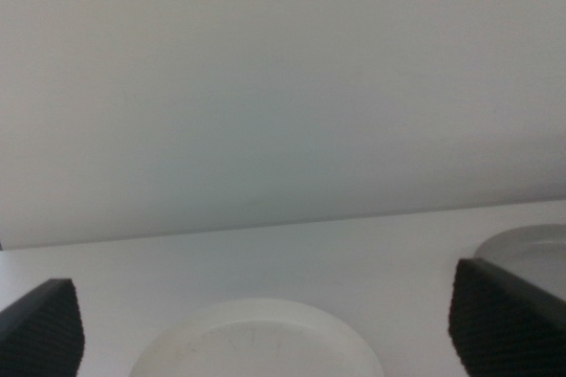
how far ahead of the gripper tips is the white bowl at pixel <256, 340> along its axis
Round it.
About 0.23 meters
